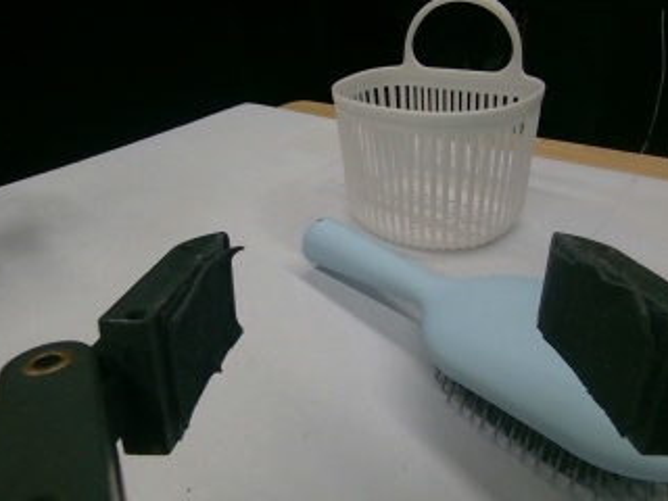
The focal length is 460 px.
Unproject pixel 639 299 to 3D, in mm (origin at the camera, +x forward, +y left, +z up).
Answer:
(70, -49, -8)

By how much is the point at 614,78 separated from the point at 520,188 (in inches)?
55.55

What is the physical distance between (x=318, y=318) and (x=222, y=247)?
165 mm

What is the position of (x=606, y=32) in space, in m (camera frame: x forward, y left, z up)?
(1.311, -0.813, 0.651)

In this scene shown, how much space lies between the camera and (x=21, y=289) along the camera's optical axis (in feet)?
1.029

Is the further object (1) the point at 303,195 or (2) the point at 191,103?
(2) the point at 191,103

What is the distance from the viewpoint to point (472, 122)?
23.2 cm

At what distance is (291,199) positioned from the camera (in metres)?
0.381

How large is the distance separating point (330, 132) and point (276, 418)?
1.237ft

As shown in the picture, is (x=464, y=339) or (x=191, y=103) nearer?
(x=464, y=339)

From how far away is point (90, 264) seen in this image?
33.1 cm

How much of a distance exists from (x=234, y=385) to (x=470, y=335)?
11.4 cm

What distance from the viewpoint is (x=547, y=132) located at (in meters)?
1.579

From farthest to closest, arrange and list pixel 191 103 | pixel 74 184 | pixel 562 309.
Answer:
1. pixel 191 103
2. pixel 74 184
3. pixel 562 309

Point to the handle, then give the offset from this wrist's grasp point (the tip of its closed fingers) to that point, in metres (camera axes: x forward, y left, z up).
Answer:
(360,259), offset (0.138, -0.001, 0.001)

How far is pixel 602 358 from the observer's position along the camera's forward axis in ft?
0.260

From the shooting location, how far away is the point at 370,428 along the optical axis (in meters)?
0.190

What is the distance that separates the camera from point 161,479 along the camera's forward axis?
18.3 centimetres
